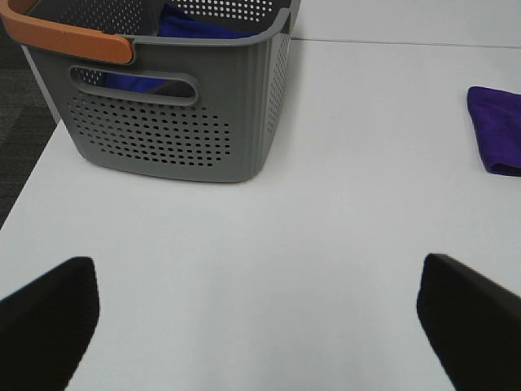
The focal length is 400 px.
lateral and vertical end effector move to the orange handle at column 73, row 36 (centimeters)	left 14.6, up 6.3
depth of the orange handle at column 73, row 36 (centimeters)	32.7
